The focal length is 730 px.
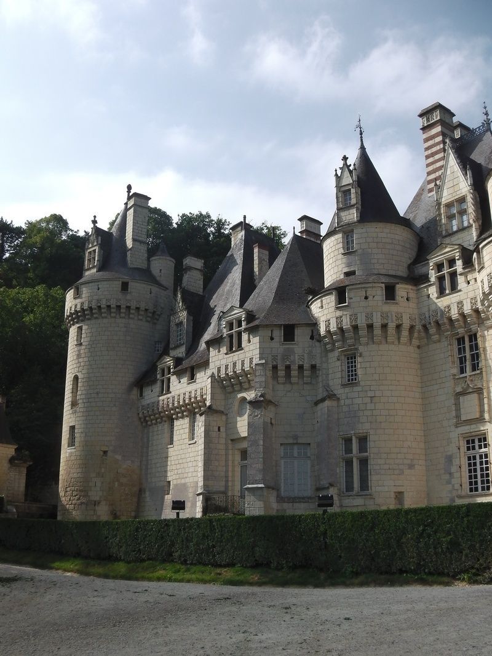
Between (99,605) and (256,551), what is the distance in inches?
264

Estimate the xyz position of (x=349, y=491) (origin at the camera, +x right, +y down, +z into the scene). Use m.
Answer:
(3.64, 5.76, 25.64)

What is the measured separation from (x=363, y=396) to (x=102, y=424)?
15.2 m

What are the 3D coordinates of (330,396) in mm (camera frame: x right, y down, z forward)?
(3099, 2513, 26625)

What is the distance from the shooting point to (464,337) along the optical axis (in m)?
25.1

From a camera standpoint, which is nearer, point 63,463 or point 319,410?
point 319,410

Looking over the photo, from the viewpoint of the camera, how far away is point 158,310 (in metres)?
38.4

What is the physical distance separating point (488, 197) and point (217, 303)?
571 inches

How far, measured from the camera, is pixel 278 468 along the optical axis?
2747 centimetres

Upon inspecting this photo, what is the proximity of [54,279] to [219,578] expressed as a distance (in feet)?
135

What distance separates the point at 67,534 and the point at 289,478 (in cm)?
940

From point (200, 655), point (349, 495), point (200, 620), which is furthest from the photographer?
point (349, 495)

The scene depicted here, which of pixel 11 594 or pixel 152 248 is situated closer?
pixel 11 594

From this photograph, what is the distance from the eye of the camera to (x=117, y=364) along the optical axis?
36.8 meters

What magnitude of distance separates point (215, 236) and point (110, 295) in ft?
66.2

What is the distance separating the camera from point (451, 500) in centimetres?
2400

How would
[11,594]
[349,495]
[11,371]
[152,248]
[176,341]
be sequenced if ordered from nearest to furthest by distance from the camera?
[11,594], [349,495], [176,341], [11,371], [152,248]

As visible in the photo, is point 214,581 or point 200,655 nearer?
point 200,655

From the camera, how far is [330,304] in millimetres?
27594

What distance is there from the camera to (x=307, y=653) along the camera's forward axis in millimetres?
10727

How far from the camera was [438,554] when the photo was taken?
17.8m

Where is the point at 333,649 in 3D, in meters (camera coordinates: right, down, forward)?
(1.30, 4.80, 10.84)

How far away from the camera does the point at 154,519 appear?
25.5m
